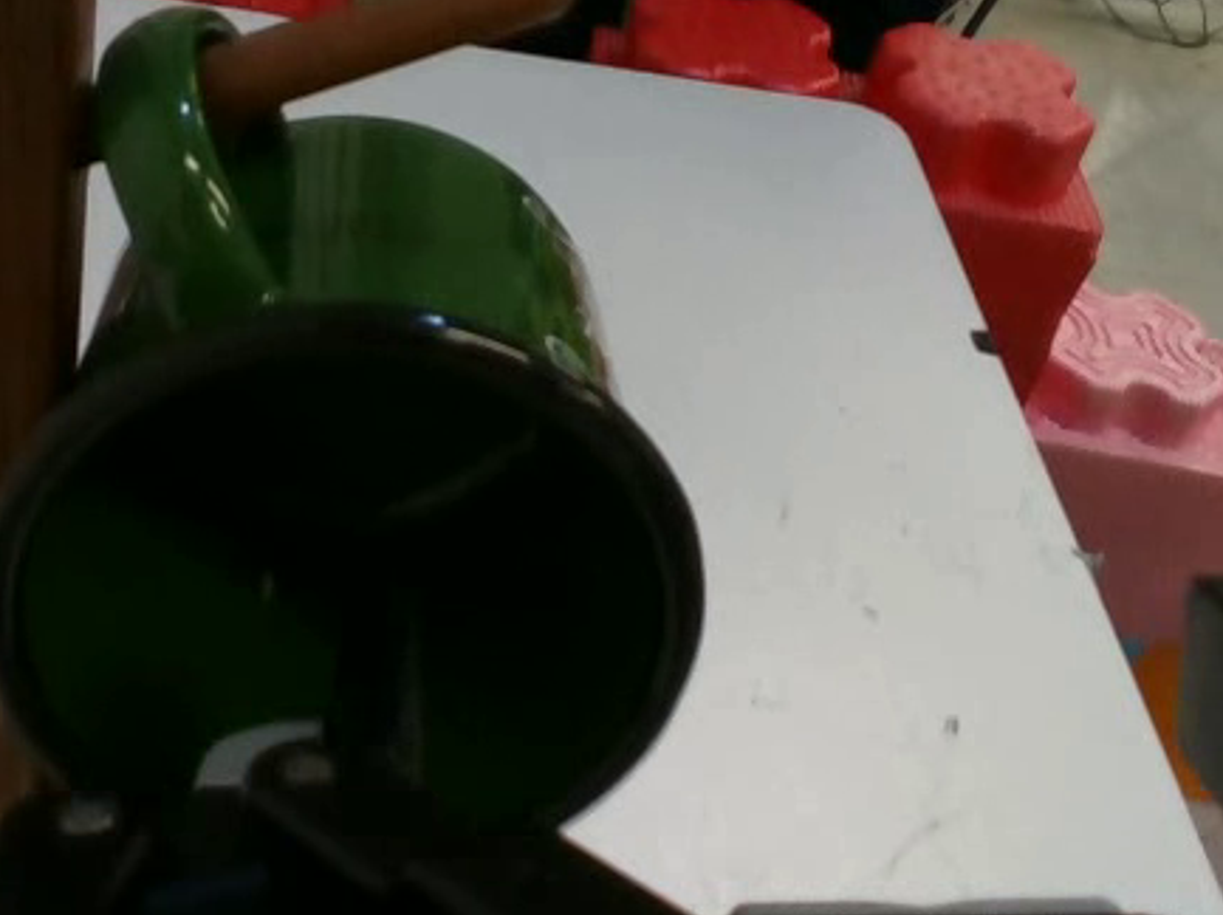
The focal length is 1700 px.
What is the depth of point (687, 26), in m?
1.012
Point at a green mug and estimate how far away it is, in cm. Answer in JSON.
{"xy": [343, 487], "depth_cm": 27.9}
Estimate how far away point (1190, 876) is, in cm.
50.6
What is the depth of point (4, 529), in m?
0.209
